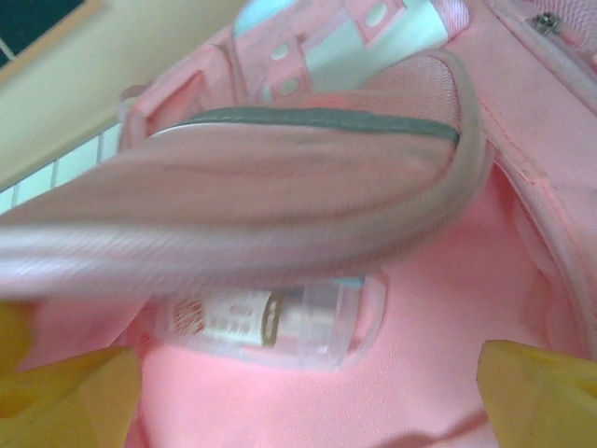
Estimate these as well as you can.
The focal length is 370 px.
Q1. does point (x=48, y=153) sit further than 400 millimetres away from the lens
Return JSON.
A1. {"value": true}

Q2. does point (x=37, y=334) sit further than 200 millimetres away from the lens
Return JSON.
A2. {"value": false}

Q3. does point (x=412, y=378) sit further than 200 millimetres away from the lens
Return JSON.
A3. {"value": false}

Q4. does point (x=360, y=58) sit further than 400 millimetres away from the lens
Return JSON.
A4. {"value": false}

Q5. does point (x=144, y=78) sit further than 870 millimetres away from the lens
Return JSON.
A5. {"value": false}

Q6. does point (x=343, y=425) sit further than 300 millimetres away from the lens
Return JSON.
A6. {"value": false}

